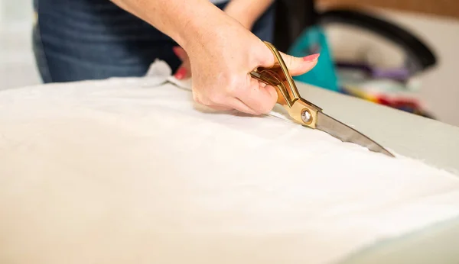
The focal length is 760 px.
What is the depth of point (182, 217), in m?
0.774
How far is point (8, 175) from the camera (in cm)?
83.8
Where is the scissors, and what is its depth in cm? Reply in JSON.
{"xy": [307, 107], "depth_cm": 94.7}
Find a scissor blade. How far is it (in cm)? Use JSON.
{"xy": [347, 133], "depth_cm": 91.3}
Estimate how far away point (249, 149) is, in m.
0.898
